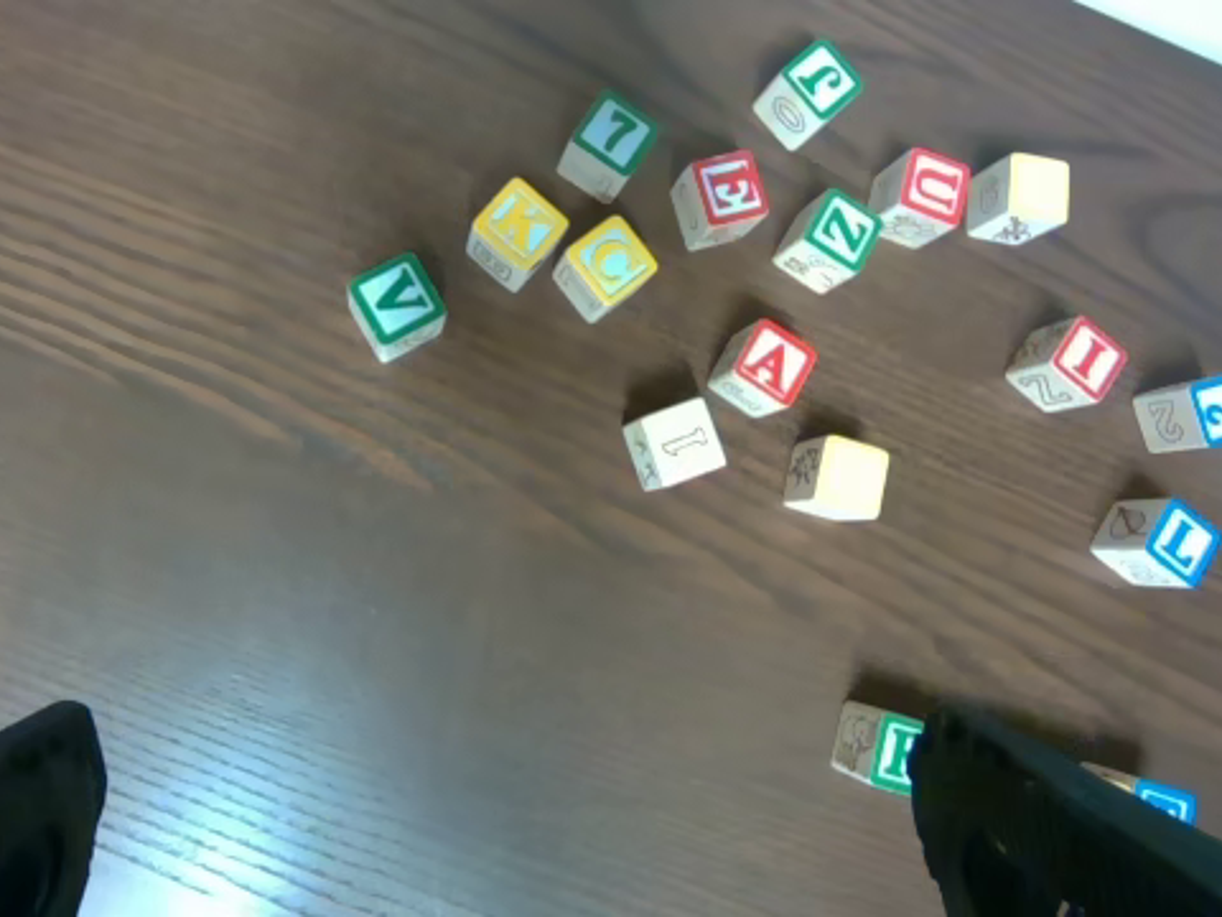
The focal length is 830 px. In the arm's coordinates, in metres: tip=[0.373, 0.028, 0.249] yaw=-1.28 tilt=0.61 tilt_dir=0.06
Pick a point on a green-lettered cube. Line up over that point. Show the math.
Green-lettered cube: at (395, 301)
Going straight down, the gripper lands at: (398, 619)
Gap right in the picture ≈ -0.005 m
Gap up in the picture ≈ 0.126 m
Picture right, in the arm's axes = (cos(yaw), sin(yaw)) = (cos(-1.28), sin(-1.28)) = (0.287, -0.958)
Picture up, in the arm's axes = (-sin(yaw), cos(yaw)) = (0.958, 0.287)
Move = gap right × picture right + gap up × picture up = -0.005 × (0.287, -0.958) + 0.126 × (0.958, 0.287) = (0.119, 0.041) m
Goal = tip + move = (0.373, 0.028) + (0.119, 0.041) = (0.492, 0.069) m
Distance to move = √(0.119² + 0.041²) = 0.126 m
Lined up before the move (within 0.02 m)? 0.126 ≥ 0.02, so no
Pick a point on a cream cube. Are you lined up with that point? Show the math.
Cream cube: at (1022, 189)
Going straight down, the gripper lands at: (398, 619)
Gap right in the picture ≈ 0.279 m
Gap up in the picture ≈ 0.195 m
Picture right, in the arm's axes = (cos(yaw), sin(yaw)) = (cos(-1.28), sin(-1.28)) = (0.287, -0.958)
Picture up, in the arm's axes = (-sin(yaw), cos(yaw)) = (0.958, 0.287)
Move = gap right × picture right + gap up × picture up = 0.279 × (0.287, -0.958) + 0.195 × (0.958, 0.287) = (0.267, -0.211) m
Goal = tip + move = (0.373, 0.028) + (0.267, -0.211) = (0.640, -0.183) m
Distance to move = √(0.267² + (-0.211)²) = 0.340 m
Lined up (within 0.02 m)? 0.340 ≥ 0.02, so no
